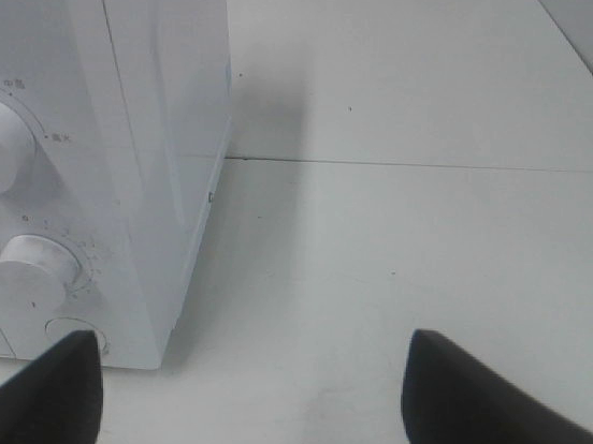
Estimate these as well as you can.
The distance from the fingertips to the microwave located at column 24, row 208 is 167 millimetres.
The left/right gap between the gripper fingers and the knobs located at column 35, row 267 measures 95 millimetres left.
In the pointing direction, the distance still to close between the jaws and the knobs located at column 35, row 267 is 125 millimetres.
